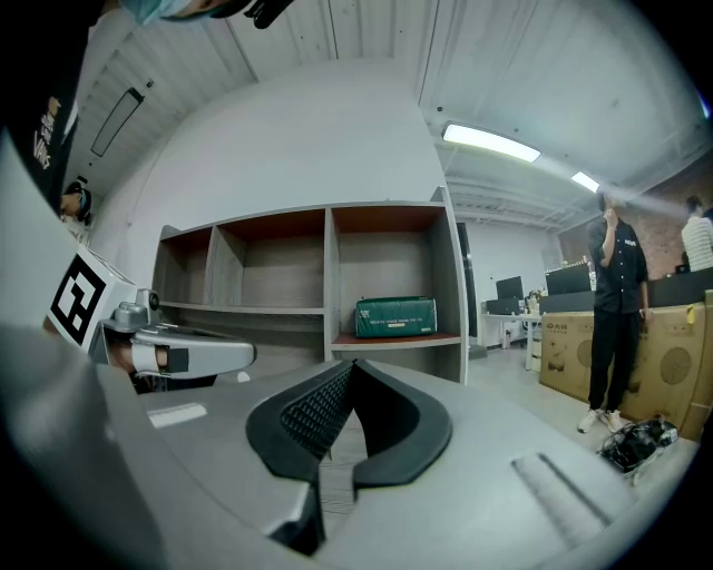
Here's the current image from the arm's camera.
Along the camera's viewing axis, point x=462, y=204 is 286.9 cm out.
Looking through the camera, point x=399, y=219 is about 38.3 cm away.
Along the camera's viewing axis, point x=312, y=241 is 46.3 cm out.
Between point x=488, y=245 and point x=450, y=224, the one that comes first in depth is point x=450, y=224.
